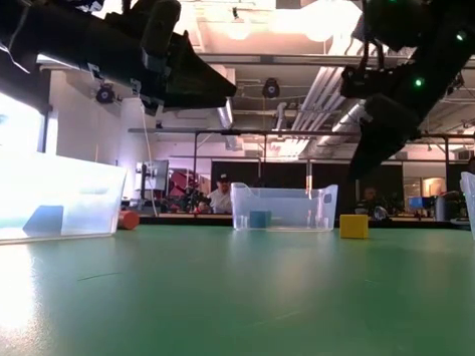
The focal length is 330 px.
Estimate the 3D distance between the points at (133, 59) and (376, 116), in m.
0.25
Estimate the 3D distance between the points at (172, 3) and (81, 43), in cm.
10.6
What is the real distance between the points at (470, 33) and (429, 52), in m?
0.04
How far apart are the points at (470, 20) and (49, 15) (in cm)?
44.4
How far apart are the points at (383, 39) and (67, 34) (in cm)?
33.6
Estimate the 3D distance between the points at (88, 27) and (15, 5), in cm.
8.0
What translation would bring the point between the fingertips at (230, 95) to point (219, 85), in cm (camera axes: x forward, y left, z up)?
-3.0, 1.0, 0.3
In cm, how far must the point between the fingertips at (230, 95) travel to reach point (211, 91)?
3.9
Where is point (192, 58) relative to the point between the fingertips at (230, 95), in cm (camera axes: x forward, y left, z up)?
-4.6, 3.6, 2.6
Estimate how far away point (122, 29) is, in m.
0.33
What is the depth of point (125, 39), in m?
0.32
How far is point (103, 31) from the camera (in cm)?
31.8
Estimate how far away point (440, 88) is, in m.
0.36
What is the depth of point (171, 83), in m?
0.31
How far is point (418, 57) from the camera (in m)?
0.37
